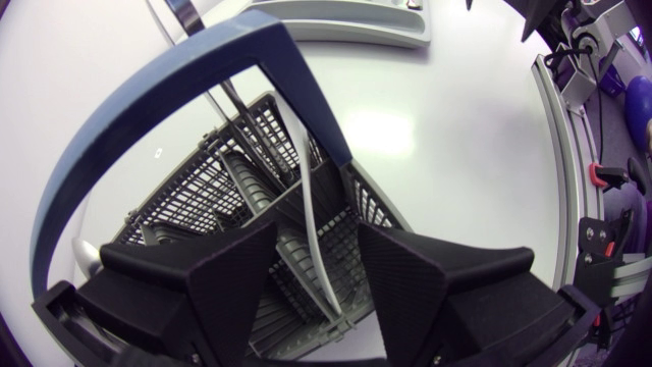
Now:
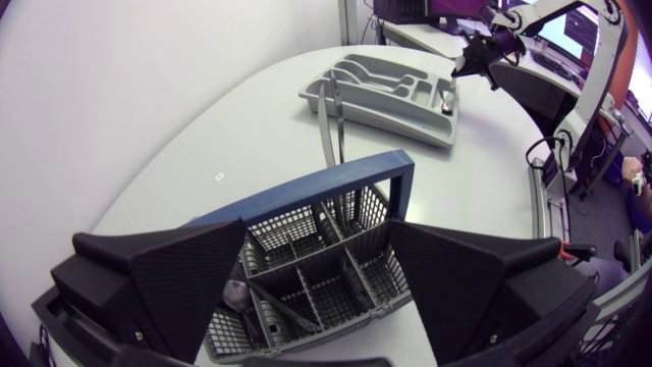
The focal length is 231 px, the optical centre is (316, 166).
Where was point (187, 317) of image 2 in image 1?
on the gripper
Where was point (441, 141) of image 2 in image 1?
[413, 39]
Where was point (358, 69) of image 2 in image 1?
out of view
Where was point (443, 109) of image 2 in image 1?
[409, 5]
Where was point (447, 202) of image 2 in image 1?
[437, 116]
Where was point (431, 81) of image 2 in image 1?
out of view
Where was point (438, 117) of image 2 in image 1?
[404, 13]
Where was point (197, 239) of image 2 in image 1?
on the gripper
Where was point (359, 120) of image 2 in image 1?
[302, 37]
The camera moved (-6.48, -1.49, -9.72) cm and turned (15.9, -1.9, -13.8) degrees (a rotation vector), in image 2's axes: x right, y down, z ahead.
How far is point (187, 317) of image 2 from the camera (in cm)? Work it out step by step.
In image 1: it moves with the camera, so can't triangulate
Depth by eye ≈ 5.4 cm
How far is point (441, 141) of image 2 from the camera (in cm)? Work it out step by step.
In image 1: (413, 39)
Lens distortion: too large to triangulate
Depth by eye ≈ 39.7 cm
